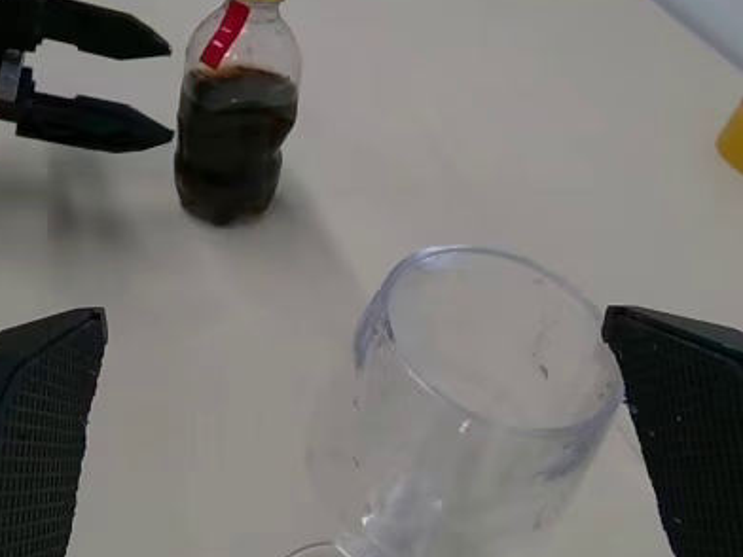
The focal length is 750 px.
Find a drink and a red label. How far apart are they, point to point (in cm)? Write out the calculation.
Drink: at (237, 112), depth ~ 37.8 cm
Red label: at (237, 12), depth ~ 36.0 cm
Offset in the image plane ~ 4.5 cm
Depth offset = 37.8 - 36.0 = 1.8 cm
Total distance = sqrt(offset in the image plane**2 + depth offset**2) = sqrt(4.5**2 + 1.8**2) = 4.8 cm
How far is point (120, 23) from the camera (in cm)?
39.5
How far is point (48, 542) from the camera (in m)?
0.080
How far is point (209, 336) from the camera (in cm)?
36.4
